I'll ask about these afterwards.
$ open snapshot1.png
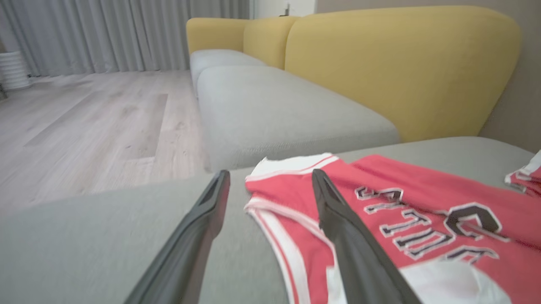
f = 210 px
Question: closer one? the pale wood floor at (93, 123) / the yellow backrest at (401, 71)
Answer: The yellow backrest.

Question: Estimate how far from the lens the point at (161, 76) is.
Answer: 2.64m.

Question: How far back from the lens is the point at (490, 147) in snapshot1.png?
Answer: 0.46m.

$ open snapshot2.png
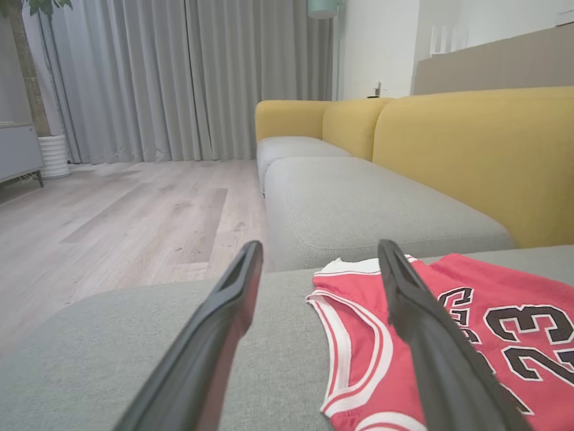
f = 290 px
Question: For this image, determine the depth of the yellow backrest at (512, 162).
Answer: 0.70m.

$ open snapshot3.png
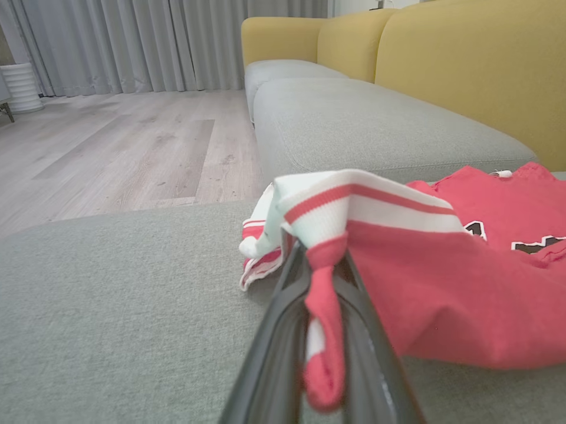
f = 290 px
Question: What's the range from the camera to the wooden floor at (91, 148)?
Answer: 1.67m.

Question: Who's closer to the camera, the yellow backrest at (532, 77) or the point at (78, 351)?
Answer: The point at (78, 351).

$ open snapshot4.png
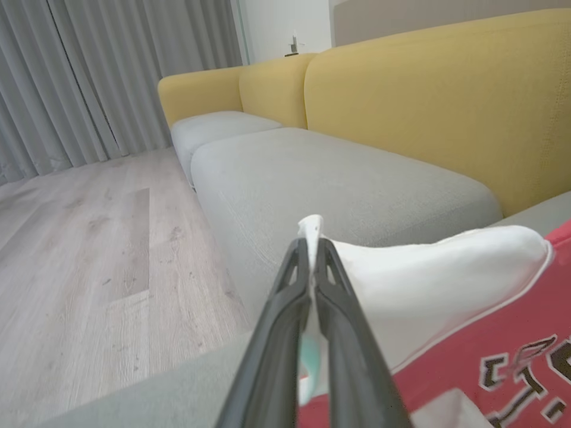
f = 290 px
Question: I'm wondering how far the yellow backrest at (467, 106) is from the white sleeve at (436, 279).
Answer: 0.71m.

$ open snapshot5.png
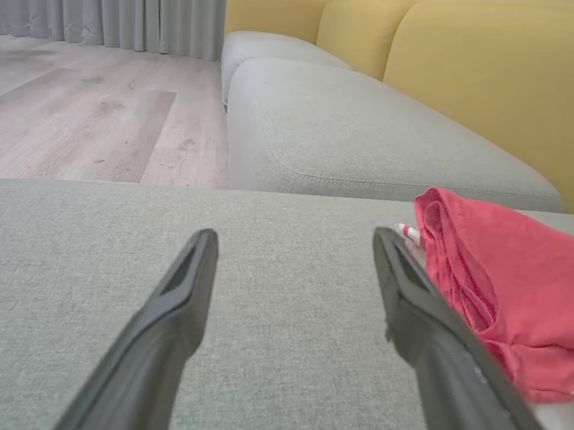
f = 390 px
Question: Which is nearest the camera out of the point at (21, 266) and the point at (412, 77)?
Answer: The point at (21, 266).

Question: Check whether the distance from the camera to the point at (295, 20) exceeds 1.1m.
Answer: Yep.

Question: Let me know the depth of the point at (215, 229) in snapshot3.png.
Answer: 0.27m.

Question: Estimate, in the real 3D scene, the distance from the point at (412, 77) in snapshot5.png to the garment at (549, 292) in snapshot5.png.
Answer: 1.26m.

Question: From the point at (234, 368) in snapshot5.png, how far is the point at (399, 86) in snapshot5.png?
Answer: 1.41m.

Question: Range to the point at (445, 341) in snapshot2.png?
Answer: 0.06m.

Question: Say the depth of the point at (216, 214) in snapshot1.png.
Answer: 0.08m.

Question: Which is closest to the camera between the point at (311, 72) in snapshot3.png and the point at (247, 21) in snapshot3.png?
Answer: The point at (311, 72) in snapshot3.png.

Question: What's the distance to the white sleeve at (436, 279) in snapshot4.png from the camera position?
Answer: 0.12m.

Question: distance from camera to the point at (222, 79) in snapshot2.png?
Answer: 3.33m.

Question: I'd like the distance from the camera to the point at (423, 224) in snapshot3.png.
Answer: 0.11m.

